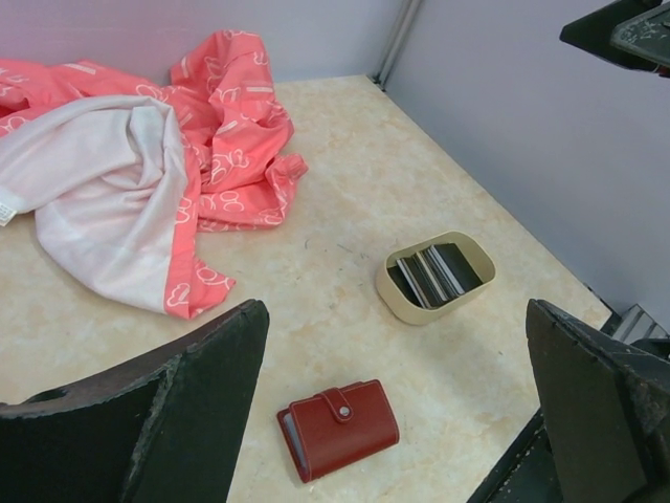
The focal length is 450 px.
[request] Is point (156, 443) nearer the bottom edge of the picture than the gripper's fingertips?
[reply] Yes.
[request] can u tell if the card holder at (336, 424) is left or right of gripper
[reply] Left.
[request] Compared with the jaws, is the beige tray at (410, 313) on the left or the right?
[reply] Right.
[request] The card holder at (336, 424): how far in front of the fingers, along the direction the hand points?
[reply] Approx. 7.6 centimeters.
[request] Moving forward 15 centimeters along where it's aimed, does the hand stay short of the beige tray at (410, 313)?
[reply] Yes.
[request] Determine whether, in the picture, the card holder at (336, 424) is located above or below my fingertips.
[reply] Below.
